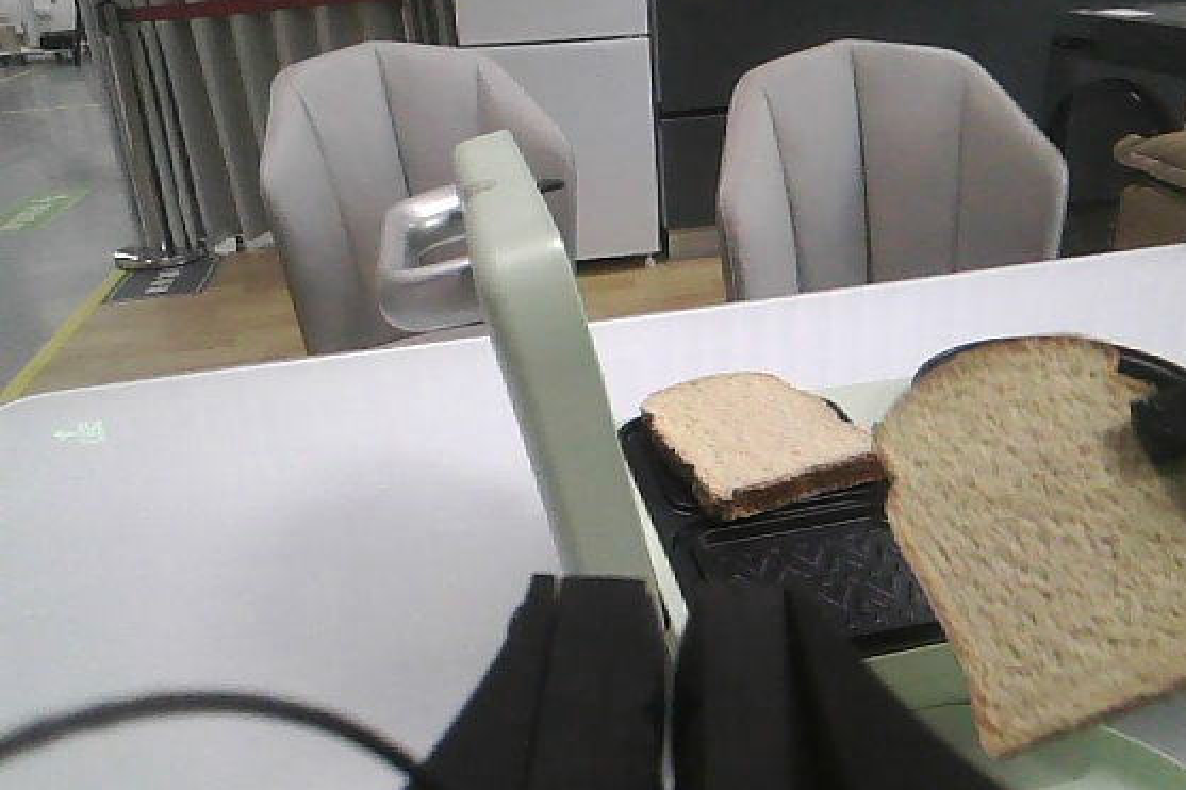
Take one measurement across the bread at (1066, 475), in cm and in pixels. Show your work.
Real size ~ 13.2 cm
Endpoints: (1012, 342), (1157, 694)
Size in pixels = sqrt((1157 - 1012)**2 + (694 - 342)**2) = 381 px
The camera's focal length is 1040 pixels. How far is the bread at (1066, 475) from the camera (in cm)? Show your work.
Distance = focal length * real size / size in pixels = 1040 * 13.2 / 381 = 36.0 cm
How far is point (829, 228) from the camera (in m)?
1.451
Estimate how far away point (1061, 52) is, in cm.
234.7
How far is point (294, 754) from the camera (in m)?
0.473
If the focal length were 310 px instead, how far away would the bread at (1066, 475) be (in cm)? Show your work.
Distance = focal length * real size / size in pixels = 310 * 13.2 / 381 = 10.7 cm
